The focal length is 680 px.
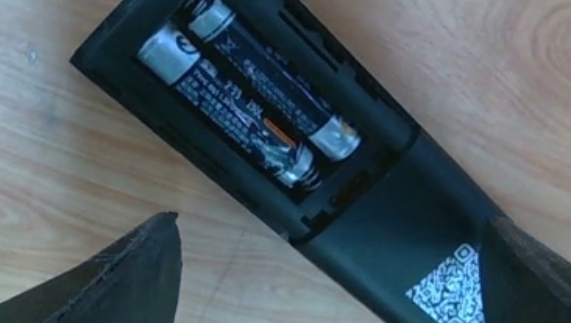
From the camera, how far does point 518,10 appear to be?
0.480ft

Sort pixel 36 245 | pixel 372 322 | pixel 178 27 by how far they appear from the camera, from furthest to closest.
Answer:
pixel 372 322
pixel 36 245
pixel 178 27

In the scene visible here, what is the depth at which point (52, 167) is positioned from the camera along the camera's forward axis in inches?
5.88

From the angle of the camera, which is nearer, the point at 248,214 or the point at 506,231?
the point at 506,231

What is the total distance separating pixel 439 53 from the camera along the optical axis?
0.487ft

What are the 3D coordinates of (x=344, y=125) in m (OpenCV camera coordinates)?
(0.012, -0.008, 0.140)

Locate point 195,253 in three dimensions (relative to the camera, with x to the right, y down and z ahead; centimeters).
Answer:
(-2.1, 2.2, 16.3)

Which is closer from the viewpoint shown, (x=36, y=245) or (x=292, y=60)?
(x=292, y=60)

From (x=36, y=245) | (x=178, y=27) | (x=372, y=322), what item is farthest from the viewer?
(x=372, y=322)

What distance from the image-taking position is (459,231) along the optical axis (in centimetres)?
15.2

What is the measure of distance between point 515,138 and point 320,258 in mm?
56

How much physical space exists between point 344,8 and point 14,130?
74mm

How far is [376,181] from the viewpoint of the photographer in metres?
0.14

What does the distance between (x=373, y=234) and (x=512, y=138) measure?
4.3 cm

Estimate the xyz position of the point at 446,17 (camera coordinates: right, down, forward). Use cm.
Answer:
(3.6, -3.2, 14.5)

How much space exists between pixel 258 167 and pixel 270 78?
0.063 ft

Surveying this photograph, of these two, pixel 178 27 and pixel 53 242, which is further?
pixel 53 242

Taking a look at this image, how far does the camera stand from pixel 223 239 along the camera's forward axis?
0.532 feet

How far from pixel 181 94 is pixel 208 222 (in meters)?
0.04

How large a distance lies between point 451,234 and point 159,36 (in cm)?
7.7

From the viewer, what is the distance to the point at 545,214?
6.71 inches

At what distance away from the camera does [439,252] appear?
0.15 metres

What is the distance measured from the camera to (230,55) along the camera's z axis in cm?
13.1
